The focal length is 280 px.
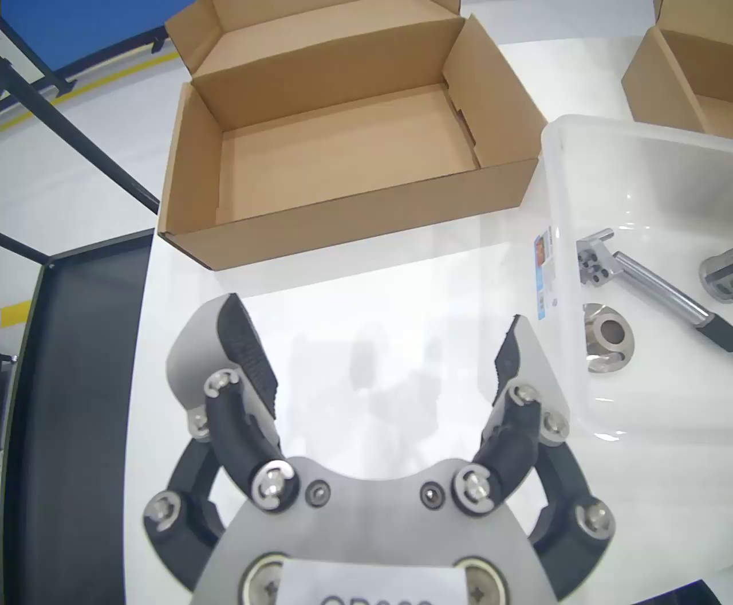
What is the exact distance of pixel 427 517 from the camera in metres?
0.055

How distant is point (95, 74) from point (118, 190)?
956 millimetres

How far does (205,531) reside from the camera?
2.61 inches

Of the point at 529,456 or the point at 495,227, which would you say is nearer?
the point at 529,456

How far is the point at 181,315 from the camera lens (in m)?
0.260

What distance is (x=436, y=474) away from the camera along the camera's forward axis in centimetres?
6.1

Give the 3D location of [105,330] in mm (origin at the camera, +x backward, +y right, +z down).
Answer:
(-490, -479, 48)

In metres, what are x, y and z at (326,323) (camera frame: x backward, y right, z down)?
(-0.243, -0.030, 0.016)

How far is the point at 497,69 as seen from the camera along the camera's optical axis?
24.3 centimetres

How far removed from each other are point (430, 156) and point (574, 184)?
0.141m

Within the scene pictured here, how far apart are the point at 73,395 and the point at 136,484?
39.8cm

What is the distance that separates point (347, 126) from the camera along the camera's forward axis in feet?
1.051

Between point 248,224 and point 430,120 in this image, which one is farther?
point 430,120

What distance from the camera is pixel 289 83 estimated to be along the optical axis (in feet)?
1.001

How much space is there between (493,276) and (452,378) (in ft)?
0.319

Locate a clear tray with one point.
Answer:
[558,188]

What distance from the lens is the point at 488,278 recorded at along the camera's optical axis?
240 mm

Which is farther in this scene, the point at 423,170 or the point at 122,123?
the point at 122,123
